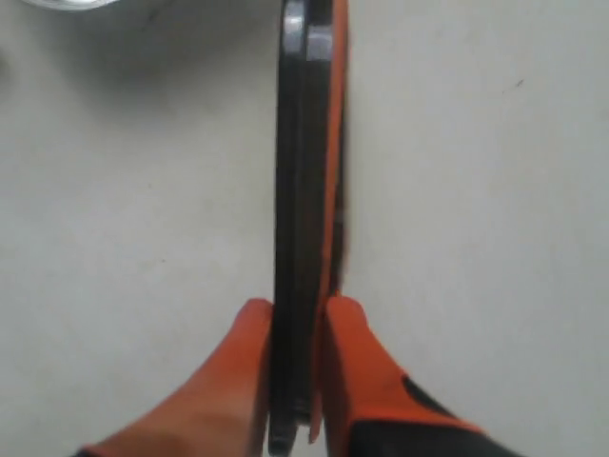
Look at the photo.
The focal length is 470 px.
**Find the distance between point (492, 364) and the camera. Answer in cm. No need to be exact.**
41 cm

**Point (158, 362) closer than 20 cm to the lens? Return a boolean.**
false

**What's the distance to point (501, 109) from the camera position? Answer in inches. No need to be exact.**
14 in

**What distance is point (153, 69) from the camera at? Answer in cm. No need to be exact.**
27 cm

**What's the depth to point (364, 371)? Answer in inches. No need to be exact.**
3 in

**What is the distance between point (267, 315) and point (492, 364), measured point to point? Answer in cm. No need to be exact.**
37 cm

